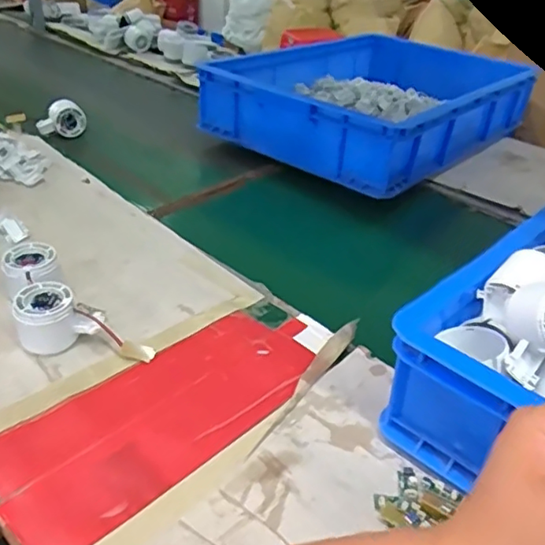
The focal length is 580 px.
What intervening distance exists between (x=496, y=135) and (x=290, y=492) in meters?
0.919

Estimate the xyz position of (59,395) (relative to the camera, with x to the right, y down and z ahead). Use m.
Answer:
(-0.195, 0.113, 0.527)

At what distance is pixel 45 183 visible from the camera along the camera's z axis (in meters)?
0.882

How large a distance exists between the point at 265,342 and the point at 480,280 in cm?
22.2

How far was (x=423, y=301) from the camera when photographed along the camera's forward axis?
0.475 m

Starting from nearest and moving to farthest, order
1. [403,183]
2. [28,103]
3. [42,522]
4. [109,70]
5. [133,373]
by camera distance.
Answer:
1. [42,522]
2. [133,373]
3. [403,183]
4. [28,103]
5. [109,70]

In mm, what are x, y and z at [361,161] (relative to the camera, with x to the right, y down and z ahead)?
(133, -167, 865)

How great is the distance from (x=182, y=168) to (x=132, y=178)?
0.306 feet

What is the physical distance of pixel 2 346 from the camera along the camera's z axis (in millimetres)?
575

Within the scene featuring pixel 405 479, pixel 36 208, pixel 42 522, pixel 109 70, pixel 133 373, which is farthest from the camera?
pixel 109 70

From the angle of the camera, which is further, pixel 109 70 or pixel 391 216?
pixel 109 70

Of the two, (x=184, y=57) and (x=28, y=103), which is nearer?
(x=28, y=103)

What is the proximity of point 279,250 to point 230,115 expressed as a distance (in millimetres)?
248

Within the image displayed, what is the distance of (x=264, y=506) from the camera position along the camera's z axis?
1.460ft

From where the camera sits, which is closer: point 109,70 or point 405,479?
point 405,479

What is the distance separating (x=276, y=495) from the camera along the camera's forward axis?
1.486 ft

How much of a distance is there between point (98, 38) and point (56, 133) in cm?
61.7

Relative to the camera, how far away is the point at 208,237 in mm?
899

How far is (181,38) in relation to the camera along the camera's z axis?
1.461 metres

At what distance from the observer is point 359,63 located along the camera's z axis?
133.4 cm

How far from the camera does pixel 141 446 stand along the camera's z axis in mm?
489

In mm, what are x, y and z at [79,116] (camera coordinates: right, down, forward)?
(-352, -285, 1045)

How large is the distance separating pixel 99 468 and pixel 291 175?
586 millimetres
